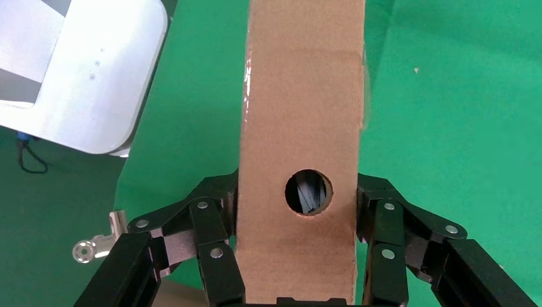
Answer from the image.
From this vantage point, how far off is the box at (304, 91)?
0.13 m

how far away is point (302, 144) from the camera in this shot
0.13 m

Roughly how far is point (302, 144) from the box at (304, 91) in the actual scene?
0.02 m

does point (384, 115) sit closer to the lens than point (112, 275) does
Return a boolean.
false

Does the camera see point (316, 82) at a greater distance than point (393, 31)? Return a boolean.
false

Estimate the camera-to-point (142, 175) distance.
0.38 m

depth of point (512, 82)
0.35 m

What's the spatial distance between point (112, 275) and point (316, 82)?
0.10 m

